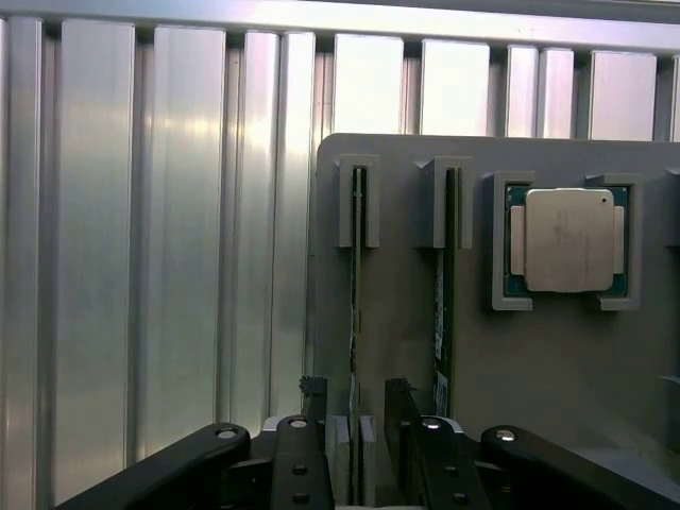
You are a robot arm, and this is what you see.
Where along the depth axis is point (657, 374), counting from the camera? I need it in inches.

I'd say 7 inches.

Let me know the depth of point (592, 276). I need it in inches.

7 inches or so.

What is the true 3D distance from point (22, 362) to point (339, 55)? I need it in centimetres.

The distance is about 20 centimetres.

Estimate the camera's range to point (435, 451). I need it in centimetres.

Looks like 9 centimetres.

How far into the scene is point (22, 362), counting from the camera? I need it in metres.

The depth is 0.18 metres.

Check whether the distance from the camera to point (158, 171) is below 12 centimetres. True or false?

False

